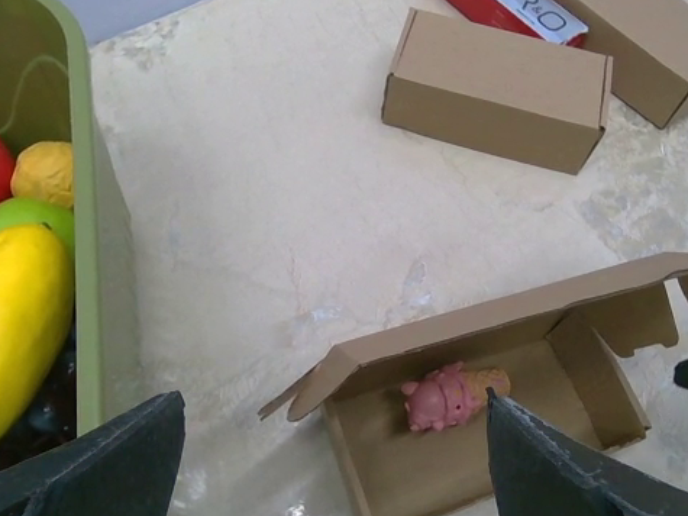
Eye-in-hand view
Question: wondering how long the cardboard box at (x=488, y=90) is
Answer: It measures roughly 17.7 cm.

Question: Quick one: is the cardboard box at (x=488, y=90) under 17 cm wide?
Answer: yes

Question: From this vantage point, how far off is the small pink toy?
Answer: Around 35.3 cm.

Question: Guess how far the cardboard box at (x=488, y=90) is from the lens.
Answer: Around 45.7 cm.

